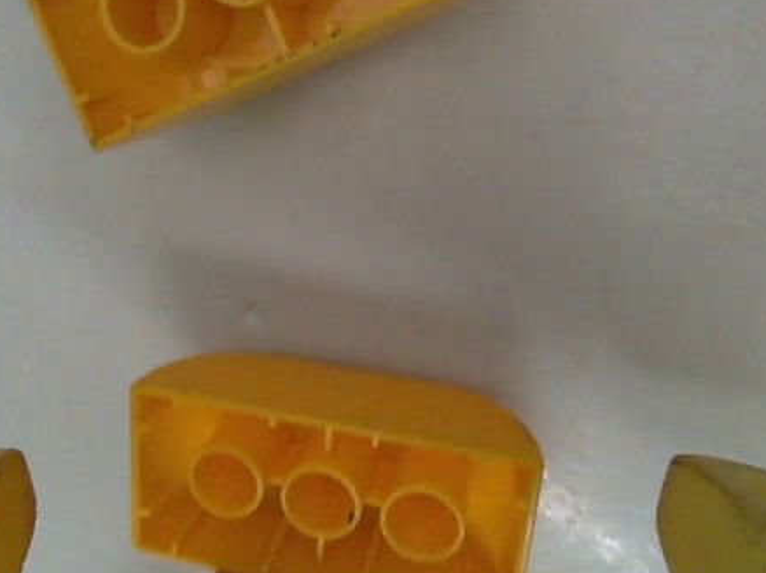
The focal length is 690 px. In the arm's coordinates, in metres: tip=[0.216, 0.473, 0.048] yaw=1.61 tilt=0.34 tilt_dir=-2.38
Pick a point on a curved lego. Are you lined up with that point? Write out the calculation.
Curved lego: at (333, 495)
Going straight down, the gripper lands at: (364, 445)
Offset right in the image ≈ -0.005 m
Offset up in the image ≈ -0.010 m
Image right, in the arm's axes = (cos(yaw), sin(yaw)) = (cos(1.61), sin(1.61)) = (-0.039, 0.999)
Image up, in the arm's axes = (-sin(yaw), cos(yaw)) = (-0.999, -0.039)
Move = offset right × image right + offset up × image up = -0.005 × (-0.039, 0.999) + (-0.010) × (-0.999, -0.039) = (0.010, -0.005) m
New position = tip + move = (0.216, 0.473) + (0.010, -0.005) = (0.226, 0.468) m
Distance to move = √(0.010² + (-0.005)²) = 0.011 m
Lined up (within 0.02 m)? 0.011 < 0.02, so yes
